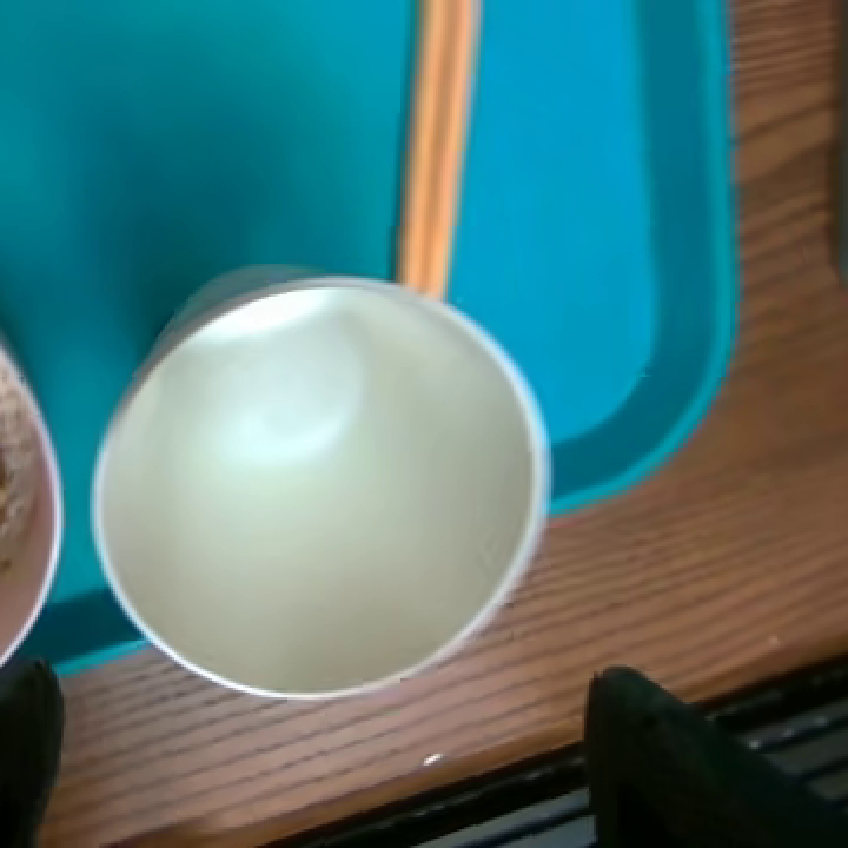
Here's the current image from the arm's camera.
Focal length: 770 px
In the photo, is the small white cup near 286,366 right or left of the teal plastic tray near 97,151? right
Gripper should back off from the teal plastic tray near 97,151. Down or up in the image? down
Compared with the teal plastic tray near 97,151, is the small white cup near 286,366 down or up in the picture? down
